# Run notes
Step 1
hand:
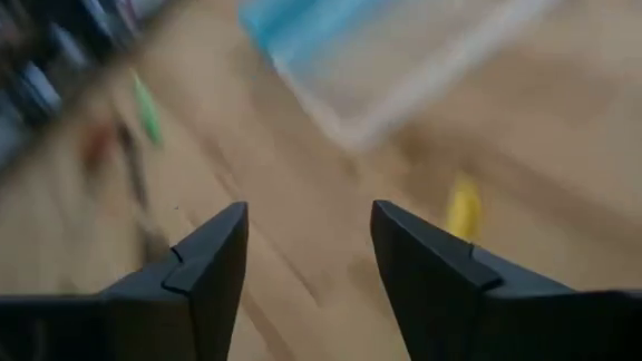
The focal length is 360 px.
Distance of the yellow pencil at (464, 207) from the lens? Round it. 20 cm
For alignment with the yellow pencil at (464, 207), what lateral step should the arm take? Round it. right: 9 cm
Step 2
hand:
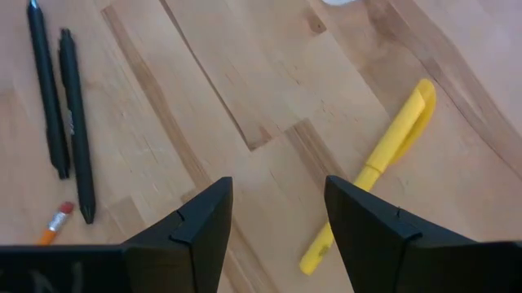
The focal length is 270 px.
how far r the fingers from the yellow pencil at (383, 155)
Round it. 8 cm
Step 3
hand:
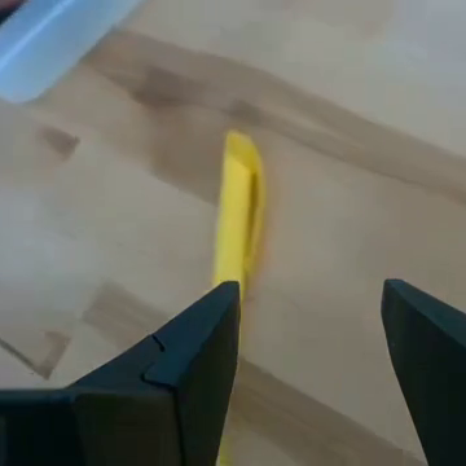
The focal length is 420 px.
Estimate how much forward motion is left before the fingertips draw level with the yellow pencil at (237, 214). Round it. 5 cm
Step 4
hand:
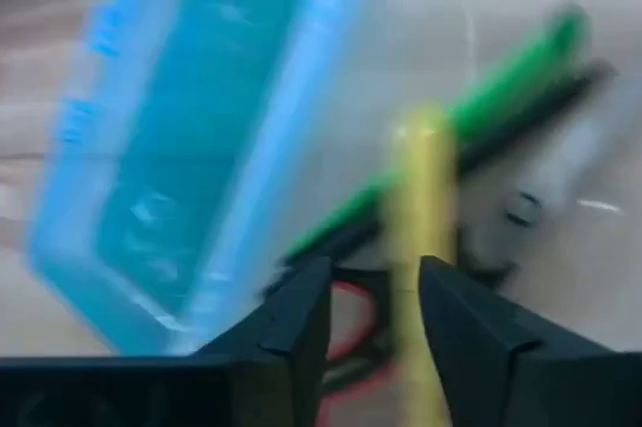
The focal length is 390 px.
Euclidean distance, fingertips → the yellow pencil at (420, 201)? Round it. 3 cm
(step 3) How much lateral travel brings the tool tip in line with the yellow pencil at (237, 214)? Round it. left: 3 cm
